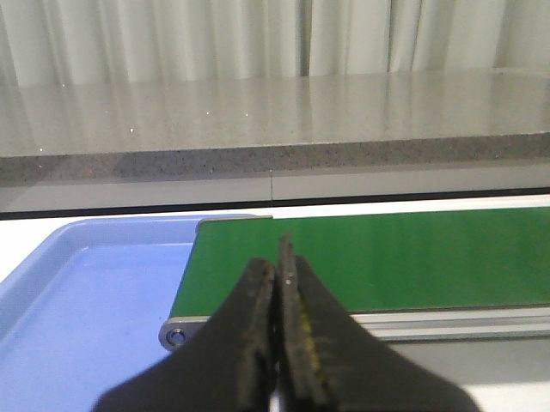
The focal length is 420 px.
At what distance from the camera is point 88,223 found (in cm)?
53.0

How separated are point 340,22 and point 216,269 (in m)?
0.923

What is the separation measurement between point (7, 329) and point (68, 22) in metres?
0.948

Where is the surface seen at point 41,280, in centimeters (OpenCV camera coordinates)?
(-25.0, 10.0, 45.4)

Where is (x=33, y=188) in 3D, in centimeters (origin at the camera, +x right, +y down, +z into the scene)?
(-34.9, 0.2, 61.2)

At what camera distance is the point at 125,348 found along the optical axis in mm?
371

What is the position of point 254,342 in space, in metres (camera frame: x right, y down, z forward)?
(-0.004, 0.027, 0.073)

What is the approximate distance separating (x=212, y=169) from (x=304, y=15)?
67.4 cm

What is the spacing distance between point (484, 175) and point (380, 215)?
0.257 meters

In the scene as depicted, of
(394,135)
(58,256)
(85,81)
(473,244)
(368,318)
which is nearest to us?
(368,318)

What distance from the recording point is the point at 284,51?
3.728 ft

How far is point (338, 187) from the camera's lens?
61.8 cm

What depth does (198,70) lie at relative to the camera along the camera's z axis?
45.53 inches

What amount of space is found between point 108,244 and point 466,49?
1046mm

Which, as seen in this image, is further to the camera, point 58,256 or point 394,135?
point 394,135

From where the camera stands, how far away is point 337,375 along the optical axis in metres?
0.062

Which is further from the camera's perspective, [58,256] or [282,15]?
[282,15]

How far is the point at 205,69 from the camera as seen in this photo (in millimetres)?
1157

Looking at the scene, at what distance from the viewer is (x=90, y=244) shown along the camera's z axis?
53.2 cm

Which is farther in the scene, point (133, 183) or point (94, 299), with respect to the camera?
point (133, 183)

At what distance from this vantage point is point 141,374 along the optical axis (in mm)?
63

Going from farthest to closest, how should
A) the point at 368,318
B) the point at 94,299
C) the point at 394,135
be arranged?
the point at 394,135 → the point at 94,299 → the point at 368,318

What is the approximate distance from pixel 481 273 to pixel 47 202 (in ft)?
1.891
